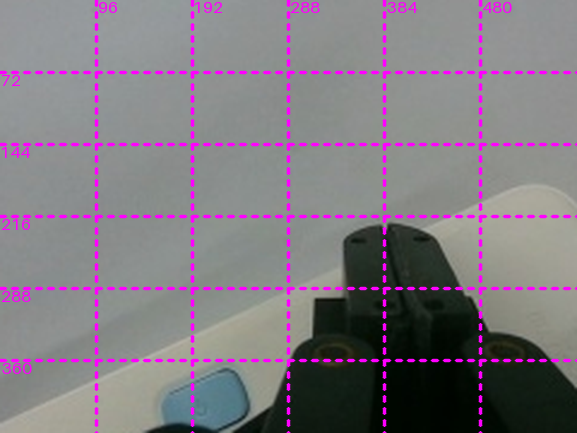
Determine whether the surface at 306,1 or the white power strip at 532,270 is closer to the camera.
The white power strip at 532,270.

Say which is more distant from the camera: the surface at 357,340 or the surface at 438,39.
The surface at 438,39.

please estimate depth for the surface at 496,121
Approximately 144mm.

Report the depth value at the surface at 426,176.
Approximately 145mm.

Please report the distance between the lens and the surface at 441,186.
Approximately 143mm.

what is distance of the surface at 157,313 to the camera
Approximately 152mm.

